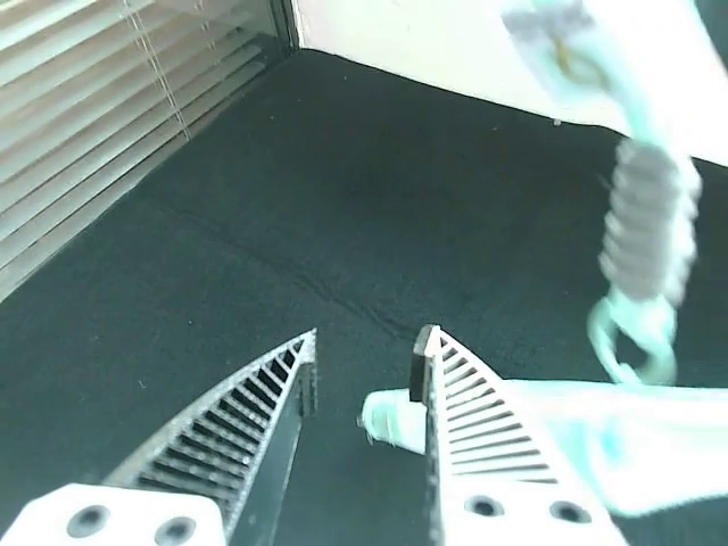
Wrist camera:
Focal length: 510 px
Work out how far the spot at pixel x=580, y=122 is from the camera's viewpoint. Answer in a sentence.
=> The distance from the camera to the spot at pixel x=580, y=122 is 0.555 m.
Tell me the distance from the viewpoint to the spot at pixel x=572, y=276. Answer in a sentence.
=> The image puts the spot at pixel x=572, y=276 at a depth of 0.433 m.
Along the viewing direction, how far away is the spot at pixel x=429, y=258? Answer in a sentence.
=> The estimated depth of the spot at pixel x=429, y=258 from the camera is 0.465 m.
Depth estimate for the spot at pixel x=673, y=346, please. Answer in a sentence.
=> The image puts the spot at pixel x=673, y=346 at a depth of 0.396 m.
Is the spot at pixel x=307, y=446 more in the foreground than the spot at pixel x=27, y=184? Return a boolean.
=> true
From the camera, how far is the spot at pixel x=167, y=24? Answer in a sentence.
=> The estimated depth of the spot at pixel x=167, y=24 from the camera is 0.594 m.
